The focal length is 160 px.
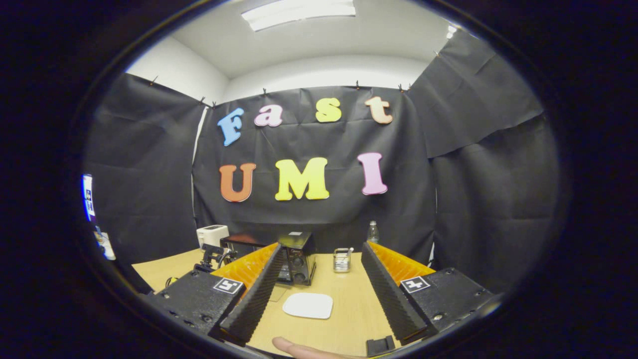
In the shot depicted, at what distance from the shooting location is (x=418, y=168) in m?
0.968

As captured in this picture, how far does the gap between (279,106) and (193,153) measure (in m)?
0.895

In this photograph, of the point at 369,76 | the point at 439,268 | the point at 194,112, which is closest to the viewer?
the point at 439,268

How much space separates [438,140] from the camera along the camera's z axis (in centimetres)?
82.3

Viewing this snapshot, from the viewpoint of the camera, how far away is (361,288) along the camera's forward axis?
0.453m

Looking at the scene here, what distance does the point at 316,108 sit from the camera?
3.812 ft

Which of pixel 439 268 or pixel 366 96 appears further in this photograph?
pixel 366 96

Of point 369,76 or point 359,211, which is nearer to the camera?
point 359,211

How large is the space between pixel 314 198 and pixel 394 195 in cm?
53.2

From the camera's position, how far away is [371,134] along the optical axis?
1.074 metres

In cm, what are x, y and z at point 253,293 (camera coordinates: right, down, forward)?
(-3.8, 7.1, 6.4)

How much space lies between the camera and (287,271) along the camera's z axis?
503 mm

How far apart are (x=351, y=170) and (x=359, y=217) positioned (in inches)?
13.82

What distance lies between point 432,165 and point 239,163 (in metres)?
1.418

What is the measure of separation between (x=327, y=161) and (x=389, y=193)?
1.587 feet

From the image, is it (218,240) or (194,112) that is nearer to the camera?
(218,240)

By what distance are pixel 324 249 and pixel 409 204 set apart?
0.651 metres

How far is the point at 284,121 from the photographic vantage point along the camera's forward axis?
3.785ft

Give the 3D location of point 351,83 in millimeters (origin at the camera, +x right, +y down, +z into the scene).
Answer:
(291, -1062, 1209)

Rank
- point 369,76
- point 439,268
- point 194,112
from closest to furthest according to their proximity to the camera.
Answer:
point 439,268 < point 194,112 < point 369,76

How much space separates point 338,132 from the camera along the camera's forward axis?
1.111 meters

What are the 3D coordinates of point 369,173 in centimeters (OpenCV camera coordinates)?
(31.9, -6.8, 101.8)

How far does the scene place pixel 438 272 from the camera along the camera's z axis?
6.4 cm
